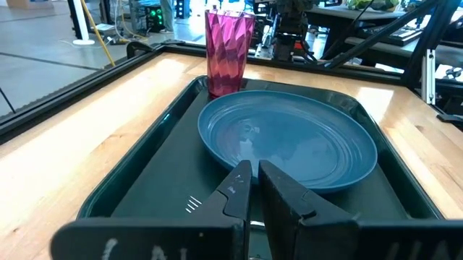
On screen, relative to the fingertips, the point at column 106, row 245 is lower.
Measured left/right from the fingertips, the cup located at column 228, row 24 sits 1.9 centimeters to the left.
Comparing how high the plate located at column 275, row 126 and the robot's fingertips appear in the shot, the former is higher.
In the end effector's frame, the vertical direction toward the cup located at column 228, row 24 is up.
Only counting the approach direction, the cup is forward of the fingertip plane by 34.3 centimeters.
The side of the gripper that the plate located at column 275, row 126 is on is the right.
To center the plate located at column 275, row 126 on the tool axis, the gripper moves 6.3 centimeters to the right and 7.6 centimeters down.
